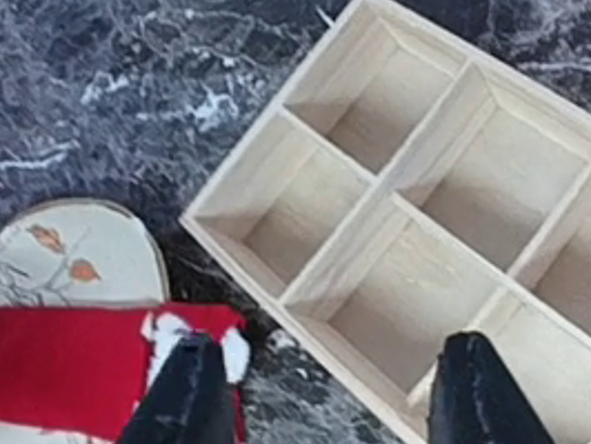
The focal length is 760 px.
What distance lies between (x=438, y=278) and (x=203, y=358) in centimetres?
31.2

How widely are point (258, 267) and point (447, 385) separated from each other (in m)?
0.324

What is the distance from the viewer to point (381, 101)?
419 mm

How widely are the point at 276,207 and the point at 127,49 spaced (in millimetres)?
195

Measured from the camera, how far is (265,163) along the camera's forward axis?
1.340ft

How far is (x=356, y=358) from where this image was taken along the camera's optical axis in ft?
1.193

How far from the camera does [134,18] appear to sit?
0.547 m

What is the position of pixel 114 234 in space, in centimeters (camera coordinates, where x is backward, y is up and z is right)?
(-46.5, -0.9, -11.2)

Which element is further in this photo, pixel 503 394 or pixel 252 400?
pixel 252 400

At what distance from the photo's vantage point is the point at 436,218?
0.385m

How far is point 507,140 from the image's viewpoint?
0.378 meters

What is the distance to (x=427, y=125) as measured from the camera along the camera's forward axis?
350mm

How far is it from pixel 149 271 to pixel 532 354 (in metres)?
0.219

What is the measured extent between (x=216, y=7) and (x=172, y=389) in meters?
0.470

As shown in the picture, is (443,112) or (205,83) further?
(205,83)

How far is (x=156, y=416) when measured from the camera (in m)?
0.066

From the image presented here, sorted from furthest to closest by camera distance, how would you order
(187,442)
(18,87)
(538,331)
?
(18,87), (538,331), (187,442)

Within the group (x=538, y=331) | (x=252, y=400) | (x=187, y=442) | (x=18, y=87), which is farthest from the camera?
(x=18, y=87)

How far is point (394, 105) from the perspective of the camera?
0.414 meters

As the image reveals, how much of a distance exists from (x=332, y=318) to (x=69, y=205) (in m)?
0.195

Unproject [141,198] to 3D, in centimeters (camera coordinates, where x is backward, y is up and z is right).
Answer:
(-49.0, 1.4, -10.0)

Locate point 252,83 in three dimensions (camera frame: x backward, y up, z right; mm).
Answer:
(-474, 87, -28)

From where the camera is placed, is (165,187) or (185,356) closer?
(185,356)
